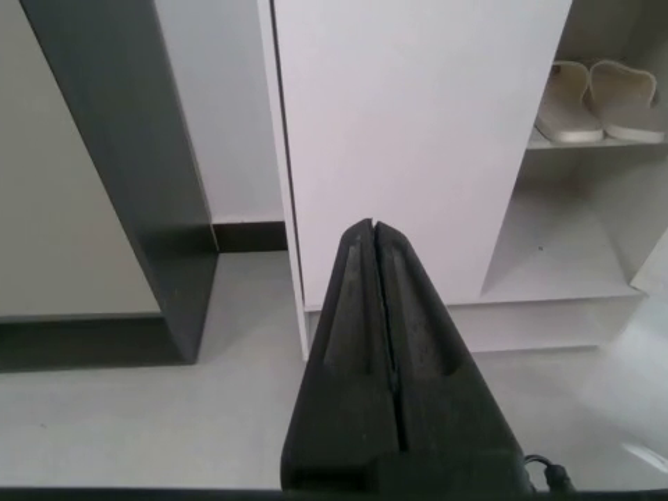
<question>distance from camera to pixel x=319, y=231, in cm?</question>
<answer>I'd estimate 55 cm.</answer>
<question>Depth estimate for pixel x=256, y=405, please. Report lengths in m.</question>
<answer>Close to 0.70 m.</answer>
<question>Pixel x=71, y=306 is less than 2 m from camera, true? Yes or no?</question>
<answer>Yes</answer>
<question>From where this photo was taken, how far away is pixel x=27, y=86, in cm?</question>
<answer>It's about 41 cm away.</answer>
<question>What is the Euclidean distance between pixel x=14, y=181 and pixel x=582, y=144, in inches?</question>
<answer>Just about 25 in.</answer>
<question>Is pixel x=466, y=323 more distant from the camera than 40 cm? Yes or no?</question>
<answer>Yes</answer>
